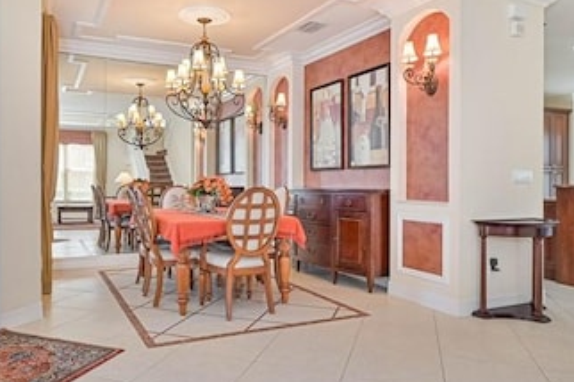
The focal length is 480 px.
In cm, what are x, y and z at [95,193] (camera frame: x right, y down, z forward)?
(-232, 3, 550)

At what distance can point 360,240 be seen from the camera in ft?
15.5

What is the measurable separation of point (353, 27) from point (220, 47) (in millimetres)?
1695

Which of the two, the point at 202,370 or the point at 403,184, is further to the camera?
the point at 403,184

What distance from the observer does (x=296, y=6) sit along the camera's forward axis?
452cm

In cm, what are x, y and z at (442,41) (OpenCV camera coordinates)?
(125, -123, 408)

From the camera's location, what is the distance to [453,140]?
396 centimetres

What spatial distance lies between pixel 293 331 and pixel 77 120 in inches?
150

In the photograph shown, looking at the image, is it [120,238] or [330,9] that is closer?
[330,9]

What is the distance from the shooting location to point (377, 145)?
16.9 ft

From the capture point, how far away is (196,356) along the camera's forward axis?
2776 millimetres

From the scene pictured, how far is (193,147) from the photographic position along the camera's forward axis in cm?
623

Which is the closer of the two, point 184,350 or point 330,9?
point 184,350

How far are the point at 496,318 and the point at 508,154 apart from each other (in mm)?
1340

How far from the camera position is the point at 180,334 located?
3150mm

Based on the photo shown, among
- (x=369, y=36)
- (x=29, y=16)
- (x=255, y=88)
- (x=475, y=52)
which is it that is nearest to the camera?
(x=29, y=16)

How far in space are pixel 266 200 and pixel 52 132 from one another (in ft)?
6.70

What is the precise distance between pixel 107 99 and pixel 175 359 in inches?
160

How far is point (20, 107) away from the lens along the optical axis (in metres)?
3.20

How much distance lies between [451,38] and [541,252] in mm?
1782

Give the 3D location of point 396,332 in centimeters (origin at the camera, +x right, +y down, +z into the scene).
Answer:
(73, 97, 339)

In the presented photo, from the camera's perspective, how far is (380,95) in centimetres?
505

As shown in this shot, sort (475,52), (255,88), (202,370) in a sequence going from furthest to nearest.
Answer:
(255,88) → (475,52) → (202,370)
